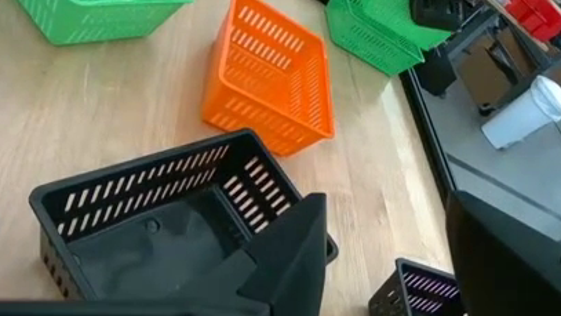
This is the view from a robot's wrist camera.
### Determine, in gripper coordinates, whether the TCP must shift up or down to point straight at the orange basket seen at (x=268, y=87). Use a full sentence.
In the gripper's frame, pointing straight at the orange basket seen at (x=268, y=87) requires the gripper to move down.

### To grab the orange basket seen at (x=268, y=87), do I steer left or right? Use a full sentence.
To bring the tool in line with the orange basket seen at (x=268, y=87), nudge it left.

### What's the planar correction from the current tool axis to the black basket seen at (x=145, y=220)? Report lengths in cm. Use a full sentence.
The sideways and vertical offset from the gripper's axis to the black basket seen at (x=145, y=220) is 13.6 cm to the left and 9.6 cm down.

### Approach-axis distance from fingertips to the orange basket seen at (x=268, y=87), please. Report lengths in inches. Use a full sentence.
In the pointing direction, the distance still to close between the jaws and the orange basket seen at (x=268, y=87) is 14.0 in.

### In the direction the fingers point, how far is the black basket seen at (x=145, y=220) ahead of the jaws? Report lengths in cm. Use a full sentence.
Depth-wise, along the approach, the black basket seen at (x=145, y=220) lies in front of the fingers by 15.2 cm.

